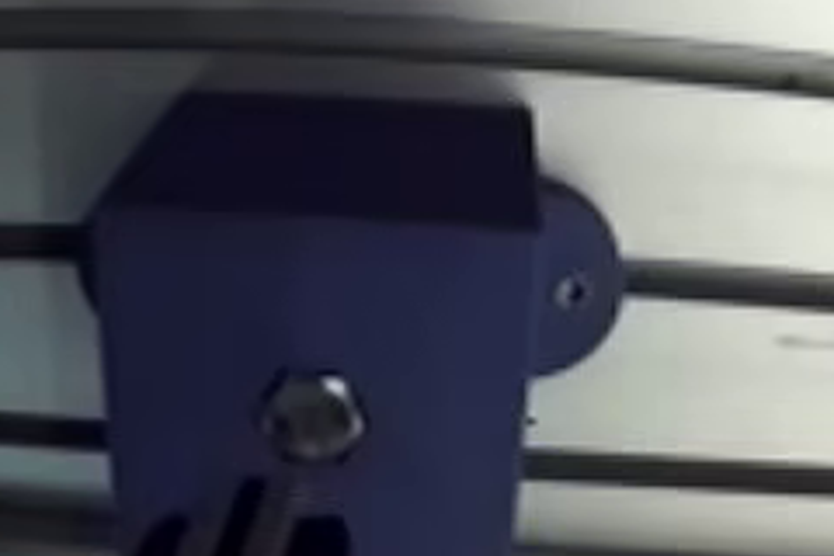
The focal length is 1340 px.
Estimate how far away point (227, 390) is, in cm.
22.7
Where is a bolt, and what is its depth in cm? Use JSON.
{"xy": [311, 418], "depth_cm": 22.8}
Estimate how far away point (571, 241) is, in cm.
27.7
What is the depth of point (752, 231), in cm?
28.6
